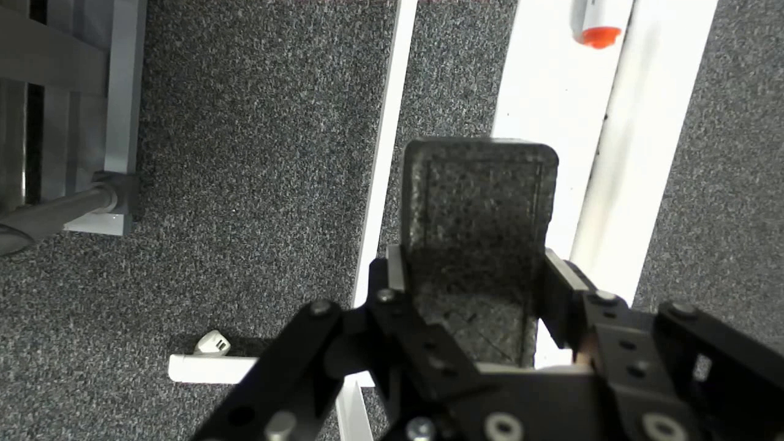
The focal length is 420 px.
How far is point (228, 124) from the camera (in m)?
0.91
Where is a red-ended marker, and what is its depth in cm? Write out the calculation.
Pixel: (605, 19)
Endpoints: (583, 19), (624, 25)
Span in pixels = sqrt((624 - 583)**2 + (25 - 19)**2) = 41 px
Real span ~ 2.0 cm
Depth = focal length * real span / span in pixels = 420 * 2.0 / 41 = 20.5 cm
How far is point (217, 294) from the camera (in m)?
0.97
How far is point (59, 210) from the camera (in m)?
0.59
